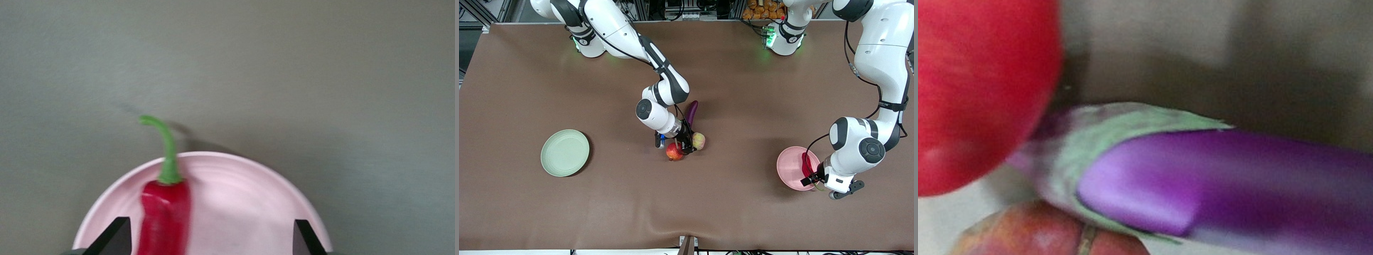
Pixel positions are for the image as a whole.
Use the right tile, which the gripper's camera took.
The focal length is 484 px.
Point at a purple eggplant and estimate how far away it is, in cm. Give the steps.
Position in the image: (1310, 202)
Edge pixels: (1237, 248), (1262, 135)
Apparent size = √((1262 - 1237)² + (248 - 135)²) = 116 px
True size ≈ 3.0 cm
Distance from the camera = focal length × true size / apparent size = 484 × 3.0 / 116 = 12.5 cm
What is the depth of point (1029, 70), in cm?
9.2
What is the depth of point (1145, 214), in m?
0.124
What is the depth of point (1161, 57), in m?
0.140
